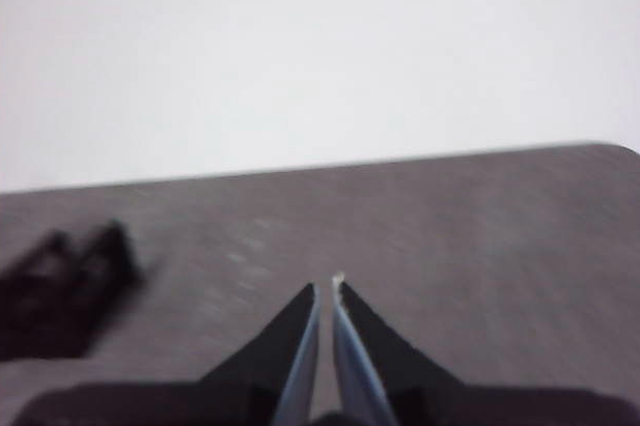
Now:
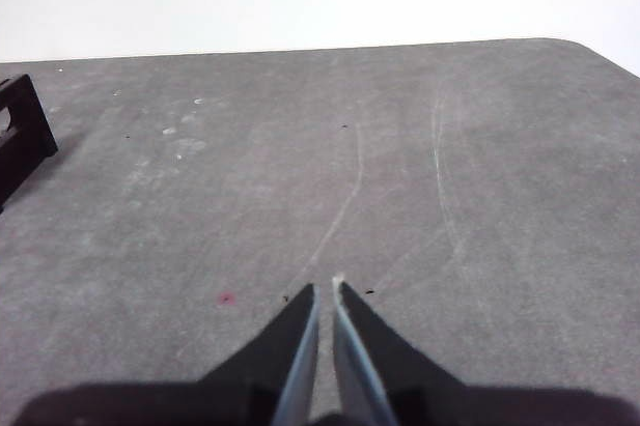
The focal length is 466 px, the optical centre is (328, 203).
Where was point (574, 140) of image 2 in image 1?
[625, 264]
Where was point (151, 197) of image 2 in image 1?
[221, 330]
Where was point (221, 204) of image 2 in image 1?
hidden
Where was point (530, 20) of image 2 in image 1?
[576, 127]
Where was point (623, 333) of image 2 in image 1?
out of view
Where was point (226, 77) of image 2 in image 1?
[287, 197]
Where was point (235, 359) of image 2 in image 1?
on the gripper
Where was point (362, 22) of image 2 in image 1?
[410, 138]
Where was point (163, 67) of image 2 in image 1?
[232, 188]
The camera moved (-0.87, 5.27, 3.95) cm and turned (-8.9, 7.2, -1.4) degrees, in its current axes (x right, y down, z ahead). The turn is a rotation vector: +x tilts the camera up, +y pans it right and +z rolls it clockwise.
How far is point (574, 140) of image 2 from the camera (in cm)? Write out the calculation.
Same point in image 1: (625, 264)
Lens distortion: small
Corrected for the turn = (625, 264) rotated by (8.9, -7.2, 1.4) degrees = (546, 196)
Disparity in y = 196 - 140 = 56 px
Pixels from centre = 196 - 203 = -7 px
Depth = (focal length * move down - pixels from centre * move ahead) / disparity = (466 * 5.27 - (-7) * 3.95) / 56 = (2455.82 - (-27.65)) / 56 = 2483.47 / 56 = 44.3 cm
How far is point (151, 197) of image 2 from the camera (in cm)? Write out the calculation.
Same point in image 1: (221, 330)
Lens distortion: small
Corrected for the turn = (221, 330) rotated by (8.9, -7.2, 1.4) degrees = (159, 255)
Disparity in y = 255 - 197 = 58 px
Pixels from centre = 255 - 203 = 52 px
Depth = (focal length * move down - pixels from centre * move ahead) / disparity = (466 * 5.27 - 52 * 3.95) / 58 = (2455.82 - 205.4) / 58 = 2250.42 / 58 = 38.8 cm
